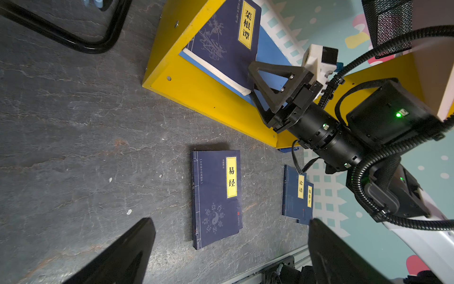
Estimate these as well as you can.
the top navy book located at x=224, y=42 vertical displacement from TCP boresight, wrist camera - 10.0 cm up
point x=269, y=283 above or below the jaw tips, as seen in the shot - below
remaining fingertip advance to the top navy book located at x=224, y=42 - 23.2 cm
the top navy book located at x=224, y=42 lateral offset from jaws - 0.7 cm to the left
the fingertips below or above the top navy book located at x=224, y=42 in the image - below
